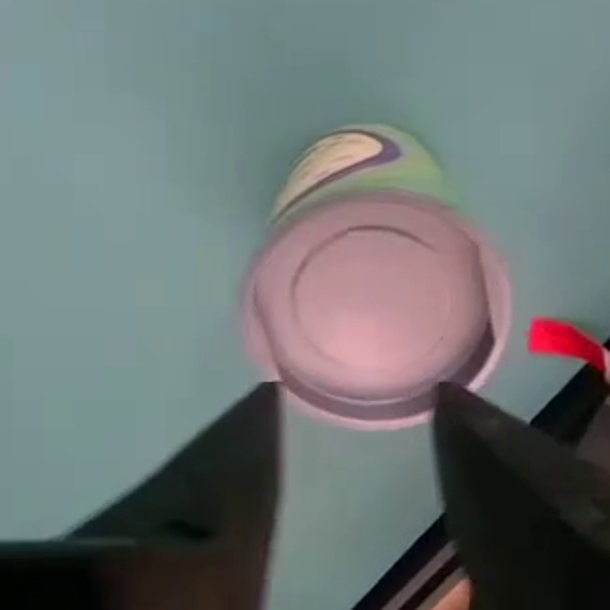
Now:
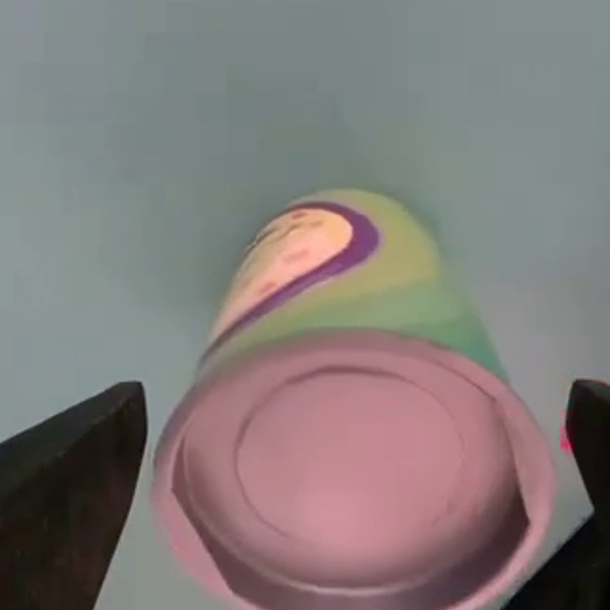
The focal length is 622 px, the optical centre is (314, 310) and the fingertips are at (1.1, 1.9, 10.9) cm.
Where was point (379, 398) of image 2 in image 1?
[394, 250]
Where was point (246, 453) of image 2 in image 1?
[300, 293]
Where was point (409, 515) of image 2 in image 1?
[412, 343]
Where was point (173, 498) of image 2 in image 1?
[253, 324]
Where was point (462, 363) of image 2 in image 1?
[455, 218]
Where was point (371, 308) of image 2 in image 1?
[395, 183]
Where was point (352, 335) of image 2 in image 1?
[380, 195]
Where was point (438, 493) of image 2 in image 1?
[433, 325]
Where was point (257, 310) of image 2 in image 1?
[314, 188]
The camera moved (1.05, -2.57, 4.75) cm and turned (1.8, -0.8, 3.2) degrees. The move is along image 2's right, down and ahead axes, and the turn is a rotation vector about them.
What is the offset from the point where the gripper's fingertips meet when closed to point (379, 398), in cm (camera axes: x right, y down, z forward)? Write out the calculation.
In image 1: (394, 250)
Lens distortion: small
With the camera's turn undone = (394, 250) rotated by (-1.8, 0.8, -3.2) degrees = (400, 265)
Shift in y = 265 - 398 = -133 px
Pixels from centre = 265 - 310 = -45 px
Depth = (focal length * move down - pixels from centre * move ahead) / shift = (622 * (-2.57) - (-45) * 4.75) / (-133) = (-1598.54 - (-213.75)) / (-133) = -1384.79 / (-133) = 10.4 cm
Right of the camera = (x - centre x) * depth / focal length = (379 - 314) * 10.4 / 622 = 1.1 cm
Down from the camera = (y - centre y) * depth / focal length = (398 - 310) * 10.4 / 622 = 1.5 cm
Offset = (right, down, depth) - fingertips = (1.1, 1.5, 10.4) - (1.1, 1.9, 10.9) = (0.0, -0.4, -0.5) cm
Between the fingers? yes
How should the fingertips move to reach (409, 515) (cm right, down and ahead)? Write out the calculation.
In image 1: (412, 343)
Lens distortion: small
With the camera's turn undone = (412, 343) rotated by (-1.8, 0.8, -3.2) degrees = (423, 357)
Shift in y = 357 - 515 = -158 px
Pixels from centre = 357 - 310 = 47 px
Depth = (focal length * move down - pixels from centre * move ahead) / shift = (622 * (-2.57) - 47 * 4.75) / (-158) = (-1598.54 - 223.25) / (-158) = -1821.79 / (-158) = 11.5 cm
Right of the camera = (x - centre x) * depth / focal length = (409 - 314) * 11.5 / 622 = 1.8 cm
Down from the camera = (y - centre y) * depth / focal length = (515 - 310) * 11.5 / 622 = 3.8 cm
Offset = (right, down, depth) - fingertips = (1.8, 3.8, 11.5) - (1.1, 1.9, 10.9) = (0.7, 1.9, 0.6) cm
Between the fingers? no
